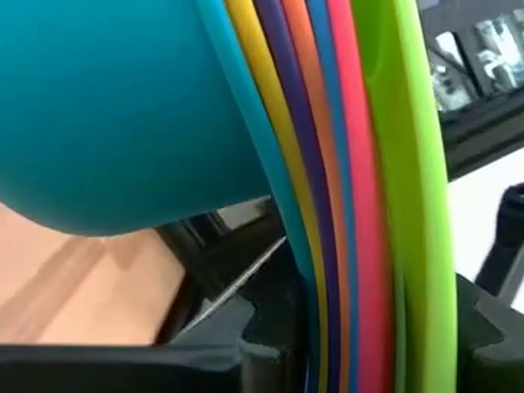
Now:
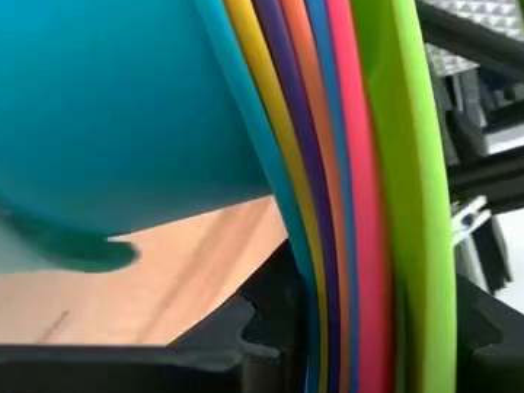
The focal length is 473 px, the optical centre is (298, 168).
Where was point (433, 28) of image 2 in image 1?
hidden
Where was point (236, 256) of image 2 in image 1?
[57, 315]
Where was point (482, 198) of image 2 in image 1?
hidden
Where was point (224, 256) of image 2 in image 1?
[41, 316]
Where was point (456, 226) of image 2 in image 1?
hidden
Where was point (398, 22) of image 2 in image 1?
moved
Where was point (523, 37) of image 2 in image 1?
hidden
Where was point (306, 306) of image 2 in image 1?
on the gripper
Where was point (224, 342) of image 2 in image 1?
on the gripper
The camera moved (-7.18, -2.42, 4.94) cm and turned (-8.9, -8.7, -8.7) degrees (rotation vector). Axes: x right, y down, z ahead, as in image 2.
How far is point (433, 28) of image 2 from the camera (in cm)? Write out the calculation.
Match in image 1: hidden, so can't triangulate
Depth ~ 29.9 cm
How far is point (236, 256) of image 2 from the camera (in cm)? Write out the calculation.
Match in image 1: (57, 315)
Lens distortion: small
Corrected for the turn = (57, 315) rotated by (8.9, 8.7, 8.7) degrees = (135, 202)
Parallax in x = 135 - 236 = -101 px
Pixels from centre = 135 - 298 = -163 px
Depth = (focal length * move right - pixels from centre * move ahead) / parallax = (473 * (-7.18) - (-163) * 4.94) / (-101) = (-3396.14 - (-805.22)) / (-101) = -2590.92 / (-101) = 25.7 cm
